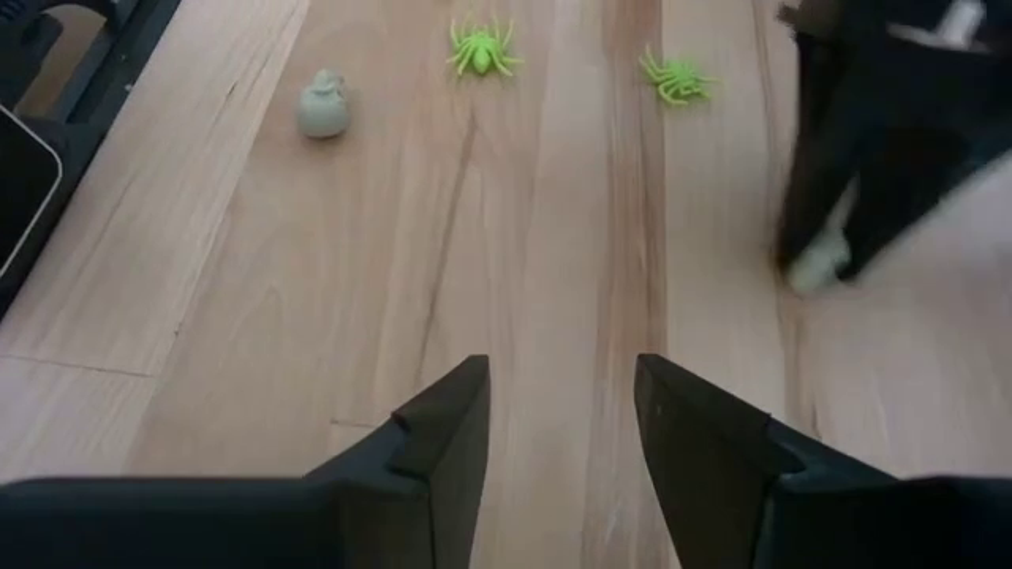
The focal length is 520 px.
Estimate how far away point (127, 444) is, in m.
0.132
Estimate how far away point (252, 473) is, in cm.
13.3
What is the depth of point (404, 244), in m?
0.165
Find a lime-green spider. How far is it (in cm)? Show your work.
Pixel: (675, 78)
Edges: (644, 70), (709, 95)
Apparent span = sqrt((709 - 644)**2 + (95 - 70)**2) = 70 px
True span ~ 2.8 cm
Depth = focal length * true span / apparent span = 520 * 2.8 / 70 = 20.8 cm
